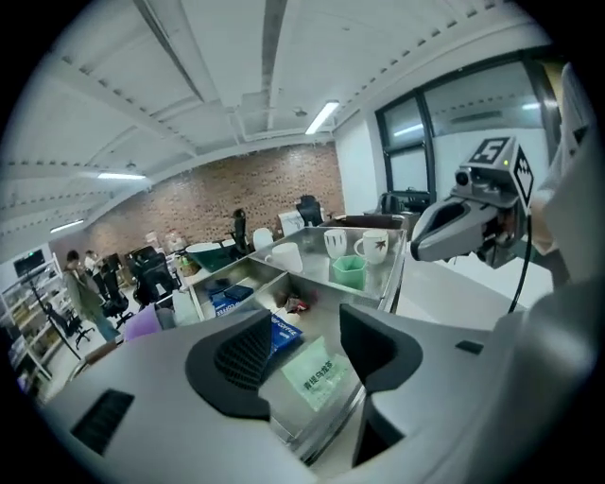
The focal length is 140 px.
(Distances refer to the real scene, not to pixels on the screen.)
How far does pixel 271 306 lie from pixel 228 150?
3631 mm

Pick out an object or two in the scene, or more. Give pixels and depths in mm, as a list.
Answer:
- pale green packet (314, 371): 173 mm

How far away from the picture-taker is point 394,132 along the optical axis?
79.27 inches

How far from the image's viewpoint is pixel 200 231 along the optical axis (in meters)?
3.015

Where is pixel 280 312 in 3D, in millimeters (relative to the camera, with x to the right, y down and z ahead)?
(-55, 172, 315)

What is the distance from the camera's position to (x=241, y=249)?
2280mm

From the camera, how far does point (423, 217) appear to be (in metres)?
0.150

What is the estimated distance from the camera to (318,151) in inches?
132.10

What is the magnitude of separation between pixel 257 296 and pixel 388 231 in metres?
0.450

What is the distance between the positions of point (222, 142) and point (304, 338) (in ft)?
12.662

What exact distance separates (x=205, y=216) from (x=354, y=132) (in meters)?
3.873

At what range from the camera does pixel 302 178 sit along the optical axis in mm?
3427

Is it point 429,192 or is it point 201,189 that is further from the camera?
point 201,189

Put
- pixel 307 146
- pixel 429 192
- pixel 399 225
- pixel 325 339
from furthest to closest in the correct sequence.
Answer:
pixel 307 146
pixel 429 192
pixel 399 225
pixel 325 339

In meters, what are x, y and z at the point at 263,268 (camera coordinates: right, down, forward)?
(-0.125, 0.089, 0.429)

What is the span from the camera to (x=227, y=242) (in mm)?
2340

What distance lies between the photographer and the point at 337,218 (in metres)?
0.887

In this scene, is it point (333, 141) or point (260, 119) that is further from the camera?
point (333, 141)
